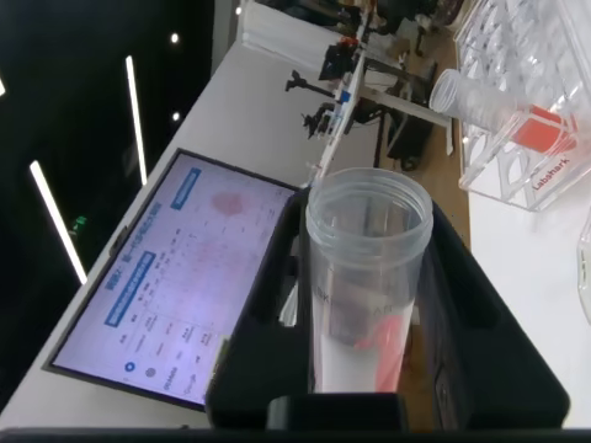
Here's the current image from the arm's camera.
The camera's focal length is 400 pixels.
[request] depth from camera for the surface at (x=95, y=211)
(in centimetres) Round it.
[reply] ~569 centimetres
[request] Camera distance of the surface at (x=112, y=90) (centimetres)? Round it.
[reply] ~527 centimetres
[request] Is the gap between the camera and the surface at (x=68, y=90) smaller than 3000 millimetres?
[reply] no
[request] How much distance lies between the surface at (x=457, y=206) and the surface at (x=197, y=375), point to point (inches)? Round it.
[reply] ~77 inches
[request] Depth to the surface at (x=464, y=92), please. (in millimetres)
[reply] ~274 millimetres
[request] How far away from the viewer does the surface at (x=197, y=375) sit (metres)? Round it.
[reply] ~2.67 metres
